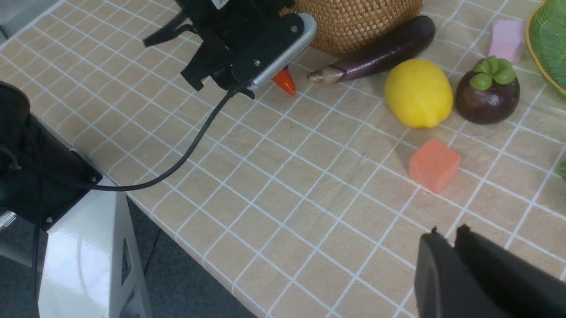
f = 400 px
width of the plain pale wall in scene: Not found
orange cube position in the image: (434, 164)
